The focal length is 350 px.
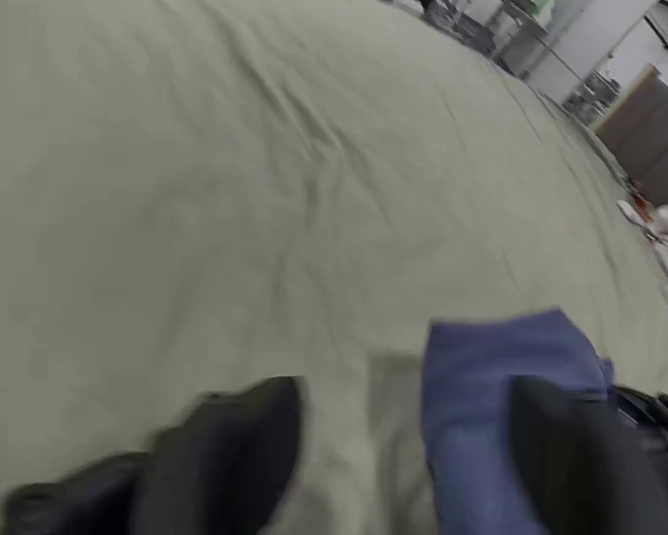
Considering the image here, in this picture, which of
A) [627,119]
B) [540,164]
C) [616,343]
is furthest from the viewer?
[627,119]

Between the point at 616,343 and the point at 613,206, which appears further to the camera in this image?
the point at 613,206

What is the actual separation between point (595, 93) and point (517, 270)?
445.1cm

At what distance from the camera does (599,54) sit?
184.7cm

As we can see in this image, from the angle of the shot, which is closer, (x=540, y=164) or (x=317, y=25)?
(x=317, y=25)

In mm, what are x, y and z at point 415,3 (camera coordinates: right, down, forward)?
(672, -2518, 2664)

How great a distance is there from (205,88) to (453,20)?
408.6 cm

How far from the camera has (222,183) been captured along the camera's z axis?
0.21 meters

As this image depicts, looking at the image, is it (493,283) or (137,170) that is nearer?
(137,170)

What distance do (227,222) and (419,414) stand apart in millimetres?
149

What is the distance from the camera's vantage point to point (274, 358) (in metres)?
0.17

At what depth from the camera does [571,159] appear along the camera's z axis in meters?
0.61

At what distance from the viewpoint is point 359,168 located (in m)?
0.28

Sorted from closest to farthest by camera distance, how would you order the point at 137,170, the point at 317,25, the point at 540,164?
1. the point at 137,170
2. the point at 317,25
3. the point at 540,164

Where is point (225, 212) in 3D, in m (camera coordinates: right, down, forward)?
(-0.064, -0.030, 0.200)

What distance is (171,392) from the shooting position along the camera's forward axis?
13.8 centimetres

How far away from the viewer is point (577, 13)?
2180 millimetres

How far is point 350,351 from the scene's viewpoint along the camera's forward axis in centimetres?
18.5

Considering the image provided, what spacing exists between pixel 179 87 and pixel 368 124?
18.0 cm

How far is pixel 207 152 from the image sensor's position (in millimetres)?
219

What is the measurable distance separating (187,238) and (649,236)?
92.8 cm

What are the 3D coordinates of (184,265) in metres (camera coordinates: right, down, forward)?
(-0.077, 0.001, 0.172)

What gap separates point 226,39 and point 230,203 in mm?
230
